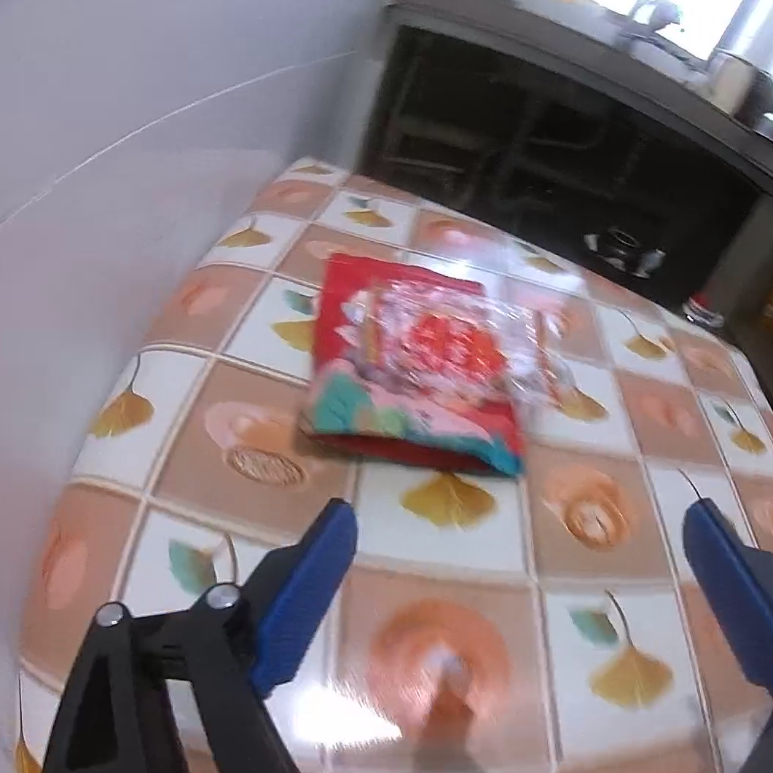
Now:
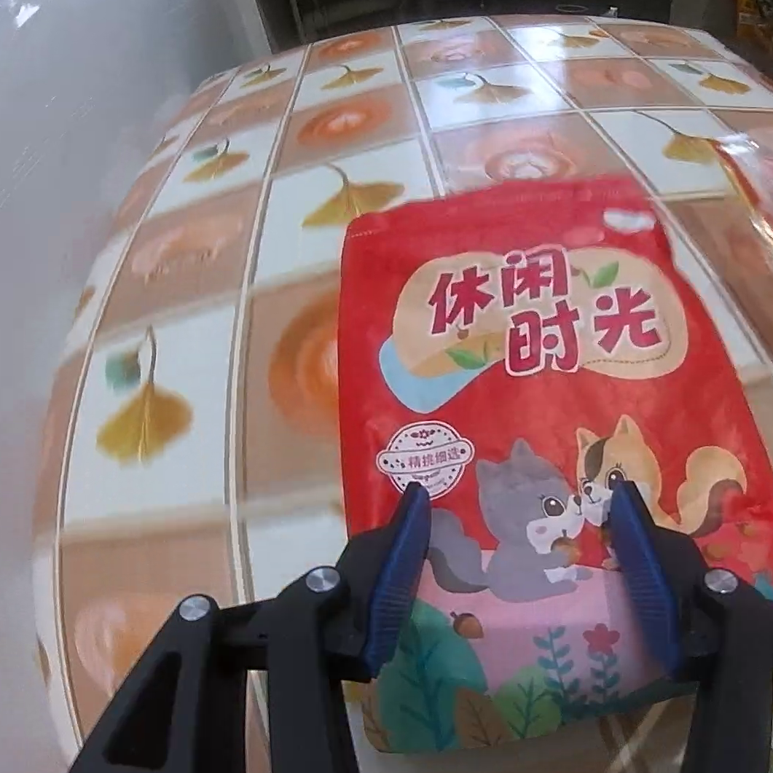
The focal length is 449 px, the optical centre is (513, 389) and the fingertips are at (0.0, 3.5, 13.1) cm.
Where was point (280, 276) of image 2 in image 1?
[381, 557]
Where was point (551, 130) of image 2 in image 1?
[616, 478]
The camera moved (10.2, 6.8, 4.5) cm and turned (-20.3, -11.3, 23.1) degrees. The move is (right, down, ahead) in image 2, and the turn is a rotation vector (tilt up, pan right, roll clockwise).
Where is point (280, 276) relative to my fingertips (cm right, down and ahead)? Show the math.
In image 1: (381, 557)
Lens distortion: too large to triangulate
Estimated depth ≈ 17.6 cm
Right of the camera ≈ -10.4 cm
Down from the camera ≈ -5.0 cm
Offset = (right, down, depth) − fingertips = (-10.4, -5.0, 17.6) − (0.0, 3.5, 13.1) = (-10.4, -8.5, 4.5) cm
Between the fingers? no
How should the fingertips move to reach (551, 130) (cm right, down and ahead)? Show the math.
In image 1: (616, 478)
Lens distortion: noticeable, but triangulation still works here
Corrected for the turn = (616, 478) rotated by (20.3, 11.3, -23.1) degrees = (711, 251)
Shift in x = 711 − 551 = 160 px
Pixels from centre = 711 − 513 = 198 px
Depth = (focal length × move right − pixels from centre × move ahead) / shift = (449 × 10.2 − 198 × 4.5) / 160 = (4579.8 − 891) / 160 = 3688.8 / 160 = 23.1 cm
Right of the camera ≈ 2.2 cm
Down from the camera ≈ -15.2 cm
Offset = (right, down, depth) − fingertips = (2.2, -15.2, 23.1) − (0.0, 3.5, 13.1) = (2.2, -18.7, 10.0) cm
Between the fingers? no
